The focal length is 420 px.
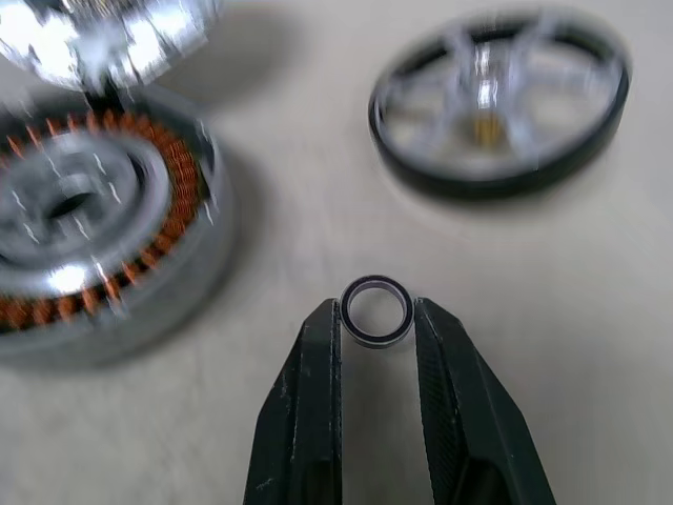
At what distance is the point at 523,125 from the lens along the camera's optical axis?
0.122 m

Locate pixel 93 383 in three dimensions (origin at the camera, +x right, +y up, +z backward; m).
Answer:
(-0.064, -0.036, -0.112)

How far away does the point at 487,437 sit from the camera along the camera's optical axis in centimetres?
6.2

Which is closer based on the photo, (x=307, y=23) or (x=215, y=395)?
(x=215, y=395)

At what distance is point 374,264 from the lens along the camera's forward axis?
0.399 feet

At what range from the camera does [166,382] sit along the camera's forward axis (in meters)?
0.110

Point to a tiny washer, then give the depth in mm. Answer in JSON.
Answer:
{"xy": [375, 310], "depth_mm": 114}

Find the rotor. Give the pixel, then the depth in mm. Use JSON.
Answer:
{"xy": [500, 99], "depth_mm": 124}

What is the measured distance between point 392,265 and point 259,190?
52mm

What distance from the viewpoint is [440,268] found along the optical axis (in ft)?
0.387

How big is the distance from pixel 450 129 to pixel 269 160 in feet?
0.203

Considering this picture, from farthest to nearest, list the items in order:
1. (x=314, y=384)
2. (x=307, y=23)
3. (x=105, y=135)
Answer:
(x=307, y=23), (x=105, y=135), (x=314, y=384)

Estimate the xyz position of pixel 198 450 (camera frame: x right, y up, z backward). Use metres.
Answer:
(-0.032, -0.048, -0.101)

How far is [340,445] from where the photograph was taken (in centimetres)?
6.5

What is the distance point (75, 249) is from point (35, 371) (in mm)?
35

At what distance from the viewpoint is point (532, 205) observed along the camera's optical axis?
124mm

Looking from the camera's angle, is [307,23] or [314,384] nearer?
[314,384]

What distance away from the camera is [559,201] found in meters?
0.124

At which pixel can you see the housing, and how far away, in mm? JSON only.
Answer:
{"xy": [95, 221], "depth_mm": 117}

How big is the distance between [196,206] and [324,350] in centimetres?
6.6
